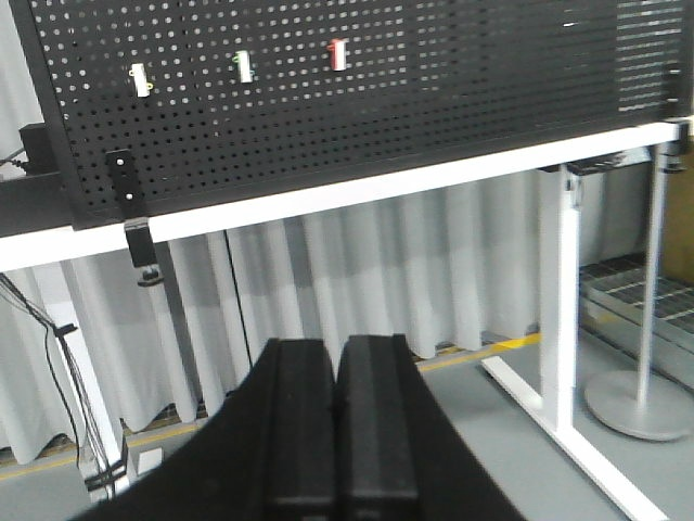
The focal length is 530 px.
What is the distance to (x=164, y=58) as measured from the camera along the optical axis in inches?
26.09

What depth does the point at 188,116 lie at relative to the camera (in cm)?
69.1

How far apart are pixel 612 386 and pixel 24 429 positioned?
1.62m

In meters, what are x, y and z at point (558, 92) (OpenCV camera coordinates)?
(0.345, -0.223, 0.829)

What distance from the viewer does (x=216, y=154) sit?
714 millimetres

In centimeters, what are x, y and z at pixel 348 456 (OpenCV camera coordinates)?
(0.2, 3.3, 8.0)

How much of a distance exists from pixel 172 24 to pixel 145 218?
9.64 inches

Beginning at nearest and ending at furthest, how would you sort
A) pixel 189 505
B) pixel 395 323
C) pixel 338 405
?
pixel 189 505 → pixel 338 405 → pixel 395 323

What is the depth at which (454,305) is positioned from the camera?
1.73 m

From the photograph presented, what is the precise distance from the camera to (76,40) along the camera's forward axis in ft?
2.08

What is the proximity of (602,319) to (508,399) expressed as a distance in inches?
17.77

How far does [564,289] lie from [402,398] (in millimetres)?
1255

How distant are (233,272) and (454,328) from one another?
0.77m

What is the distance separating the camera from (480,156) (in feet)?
2.69

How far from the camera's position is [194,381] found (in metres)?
1.56

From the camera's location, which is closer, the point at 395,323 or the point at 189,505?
the point at 189,505

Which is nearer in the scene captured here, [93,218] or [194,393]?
[93,218]

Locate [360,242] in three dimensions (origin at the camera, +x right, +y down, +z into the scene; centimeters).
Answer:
(7.5, 1.4, 156.0)

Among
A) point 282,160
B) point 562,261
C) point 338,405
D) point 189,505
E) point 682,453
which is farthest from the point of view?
point 682,453

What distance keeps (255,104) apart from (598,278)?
4.989 feet

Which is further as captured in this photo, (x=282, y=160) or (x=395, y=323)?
(x=395, y=323)

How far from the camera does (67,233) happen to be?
699 millimetres

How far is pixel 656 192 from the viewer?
3.567 feet
